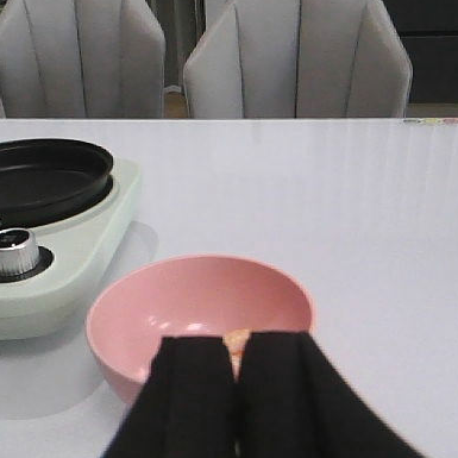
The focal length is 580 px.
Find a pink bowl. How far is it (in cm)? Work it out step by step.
Pixel: (187, 294)
Edges: (94, 351), (284, 275)
Apparent size = sqrt((284 - 94)^2 + (351 - 275)^2) = 205 px
Real size ≈ 12.9 cm
Depth = focal length * real size / apparent size = 580 * 12.9 / 205 = 36.5 cm
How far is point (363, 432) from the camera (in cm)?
7.9
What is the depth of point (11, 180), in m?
0.542
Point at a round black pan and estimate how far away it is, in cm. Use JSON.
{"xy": [33, 181], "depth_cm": 53.9}
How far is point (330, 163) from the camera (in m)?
0.722
